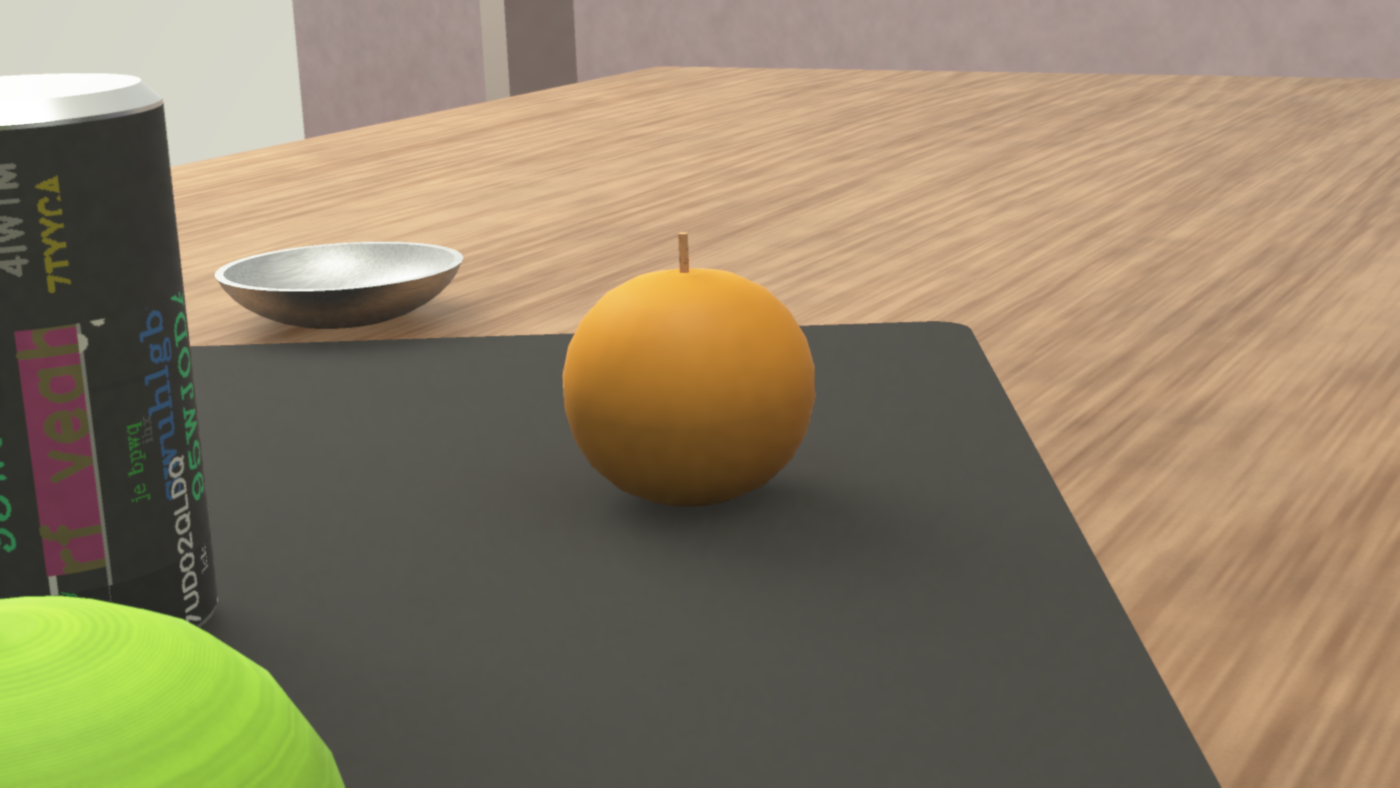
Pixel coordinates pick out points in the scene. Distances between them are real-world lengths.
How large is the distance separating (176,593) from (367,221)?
1.816 ft

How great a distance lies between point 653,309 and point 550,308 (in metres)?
0.268

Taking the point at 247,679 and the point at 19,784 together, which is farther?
the point at 247,679

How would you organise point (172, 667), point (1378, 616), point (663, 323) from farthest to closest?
point (663, 323)
point (1378, 616)
point (172, 667)

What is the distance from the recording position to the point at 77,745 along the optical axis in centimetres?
21.2

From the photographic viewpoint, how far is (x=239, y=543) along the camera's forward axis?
489 mm

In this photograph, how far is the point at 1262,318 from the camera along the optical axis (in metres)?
0.684

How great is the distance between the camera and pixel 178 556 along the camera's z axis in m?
0.414

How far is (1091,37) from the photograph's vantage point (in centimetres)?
389.9

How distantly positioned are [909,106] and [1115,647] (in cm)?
94.9

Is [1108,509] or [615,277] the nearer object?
[1108,509]

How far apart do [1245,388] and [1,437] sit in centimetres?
37.3

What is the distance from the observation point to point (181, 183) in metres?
1.098

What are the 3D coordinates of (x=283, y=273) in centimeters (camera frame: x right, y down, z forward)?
(-16.5, -4.8, 76.5)

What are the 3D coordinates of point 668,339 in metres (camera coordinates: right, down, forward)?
(-0.008, -0.013, 0.474)

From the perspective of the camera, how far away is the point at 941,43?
4.148 m

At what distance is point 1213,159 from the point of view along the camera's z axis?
104.1 centimetres
